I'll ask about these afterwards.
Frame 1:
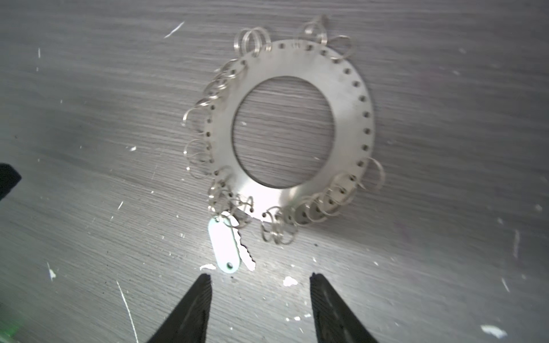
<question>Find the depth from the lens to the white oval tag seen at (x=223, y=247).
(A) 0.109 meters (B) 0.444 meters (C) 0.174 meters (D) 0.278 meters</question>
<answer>C</answer>
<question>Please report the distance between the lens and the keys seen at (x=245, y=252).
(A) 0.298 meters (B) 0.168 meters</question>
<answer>B</answer>
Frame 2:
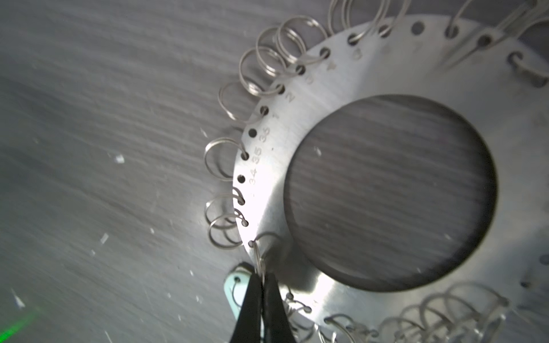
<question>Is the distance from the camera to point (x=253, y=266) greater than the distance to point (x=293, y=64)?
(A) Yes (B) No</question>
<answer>A</answer>
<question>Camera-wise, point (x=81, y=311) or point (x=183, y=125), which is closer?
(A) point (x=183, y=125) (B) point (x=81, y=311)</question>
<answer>A</answer>
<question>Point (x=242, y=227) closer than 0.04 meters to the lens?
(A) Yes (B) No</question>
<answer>B</answer>
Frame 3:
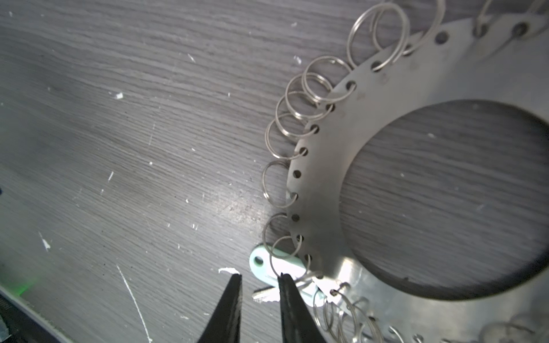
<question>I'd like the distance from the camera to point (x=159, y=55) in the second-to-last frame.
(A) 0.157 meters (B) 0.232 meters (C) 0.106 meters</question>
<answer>C</answer>
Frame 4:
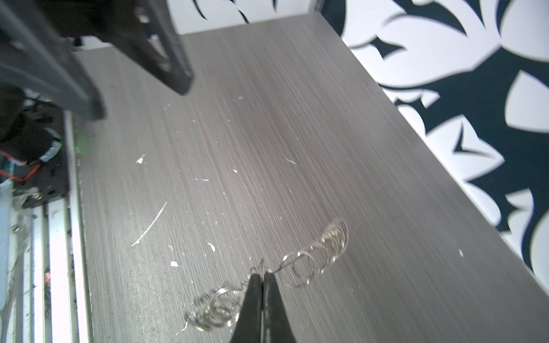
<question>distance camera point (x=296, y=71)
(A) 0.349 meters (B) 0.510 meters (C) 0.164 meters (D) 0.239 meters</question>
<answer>B</answer>
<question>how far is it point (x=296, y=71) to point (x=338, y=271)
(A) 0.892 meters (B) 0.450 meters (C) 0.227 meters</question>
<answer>B</answer>
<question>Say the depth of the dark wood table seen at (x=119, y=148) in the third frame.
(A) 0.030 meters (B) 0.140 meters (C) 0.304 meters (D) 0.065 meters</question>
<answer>B</answer>
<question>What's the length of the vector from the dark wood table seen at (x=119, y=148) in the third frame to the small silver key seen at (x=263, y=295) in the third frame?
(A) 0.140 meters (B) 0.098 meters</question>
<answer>A</answer>
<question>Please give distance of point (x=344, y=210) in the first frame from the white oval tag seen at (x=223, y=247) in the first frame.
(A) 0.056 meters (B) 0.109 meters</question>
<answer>B</answer>
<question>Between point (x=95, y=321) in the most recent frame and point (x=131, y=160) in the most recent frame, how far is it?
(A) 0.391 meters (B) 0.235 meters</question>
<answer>B</answer>
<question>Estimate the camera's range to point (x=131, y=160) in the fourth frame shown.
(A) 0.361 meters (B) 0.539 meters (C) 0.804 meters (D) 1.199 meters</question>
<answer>A</answer>
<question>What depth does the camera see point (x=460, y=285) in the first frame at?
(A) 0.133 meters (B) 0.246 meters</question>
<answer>A</answer>
